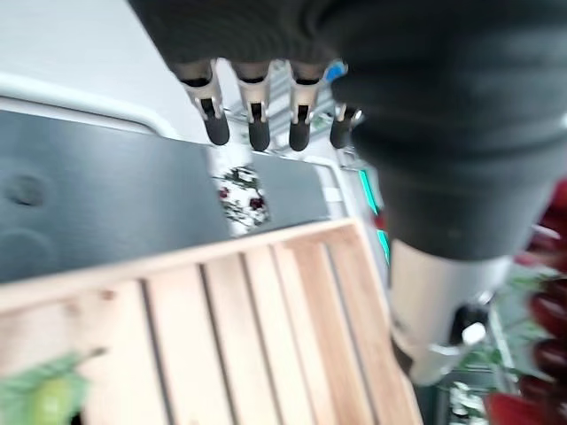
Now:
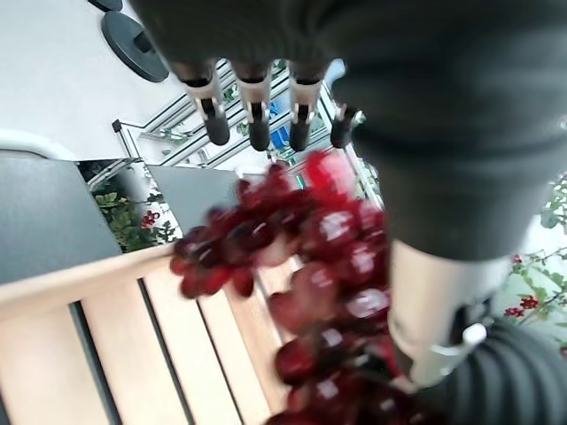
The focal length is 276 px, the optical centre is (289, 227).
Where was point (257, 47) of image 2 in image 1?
on the gripper
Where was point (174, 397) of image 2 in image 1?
[258, 349]
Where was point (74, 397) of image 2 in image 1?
[196, 333]
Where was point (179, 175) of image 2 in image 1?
[270, 161]
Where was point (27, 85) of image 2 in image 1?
[140, 62]
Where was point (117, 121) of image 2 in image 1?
hidden
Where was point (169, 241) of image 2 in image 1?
[260, 219]
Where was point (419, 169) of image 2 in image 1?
on the gripper
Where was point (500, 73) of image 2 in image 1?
on the gripper
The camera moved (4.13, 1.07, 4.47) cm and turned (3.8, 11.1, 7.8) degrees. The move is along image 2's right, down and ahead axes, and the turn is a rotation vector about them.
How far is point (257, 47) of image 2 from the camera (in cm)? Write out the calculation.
Same point in image 1: it moves with the camera, so can't triangulate
Estimated depth ≈ 7.0 cm
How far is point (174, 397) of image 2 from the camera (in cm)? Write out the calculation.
Same point in image 1: (258, 349)
Lens distortion: small
Corrected for the turn = (258, 349) rotated by (-3.8, -11.1, -7.8) degrees = (220, 384)
Parallax in x = 220 - 174 = 46 px
Pixels from centre = 220 - 289 = -69 px
Depth = (focal length · move right - pixels from centre · move ahead) / parallax = (276 · 4.13 - (-69) · 4.47) / 46 = (1139.88 - (-308.43)) / 46 = 1448.31 / 46 = 31.5 cm
